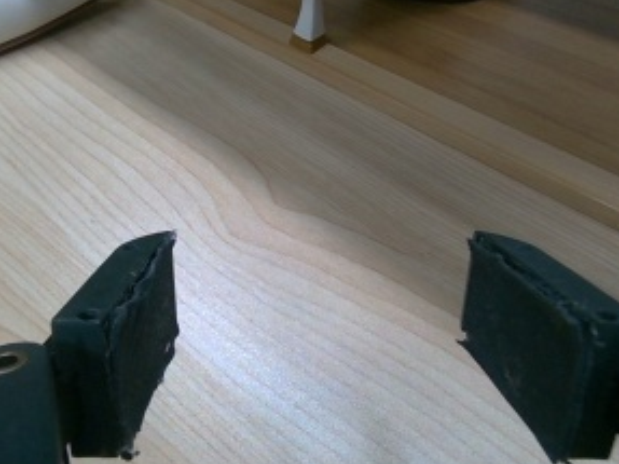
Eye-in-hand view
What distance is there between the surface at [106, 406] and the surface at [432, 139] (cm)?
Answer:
about 20.3 centimetres
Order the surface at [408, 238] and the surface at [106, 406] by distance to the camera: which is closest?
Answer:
the surface at [106, 406]
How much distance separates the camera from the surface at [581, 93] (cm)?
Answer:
about 25.1 centimetres
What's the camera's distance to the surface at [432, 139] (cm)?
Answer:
about 23.4 centimetres
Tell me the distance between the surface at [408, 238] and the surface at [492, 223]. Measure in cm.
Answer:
about 3.7 centimetres
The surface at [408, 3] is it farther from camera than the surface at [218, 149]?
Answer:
yes
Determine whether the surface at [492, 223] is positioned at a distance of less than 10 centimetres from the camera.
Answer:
no
